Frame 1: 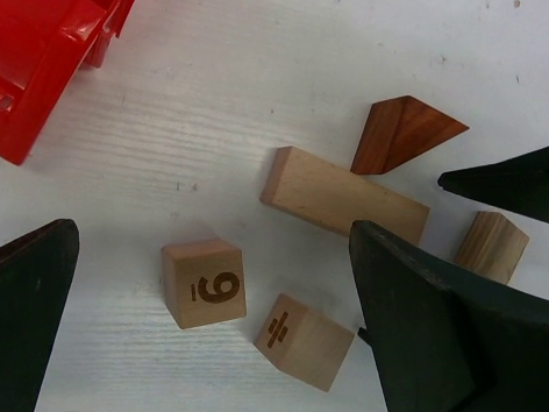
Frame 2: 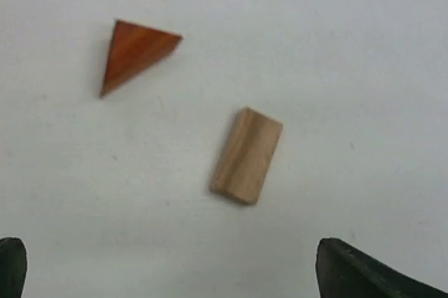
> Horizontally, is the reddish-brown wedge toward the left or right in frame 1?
right
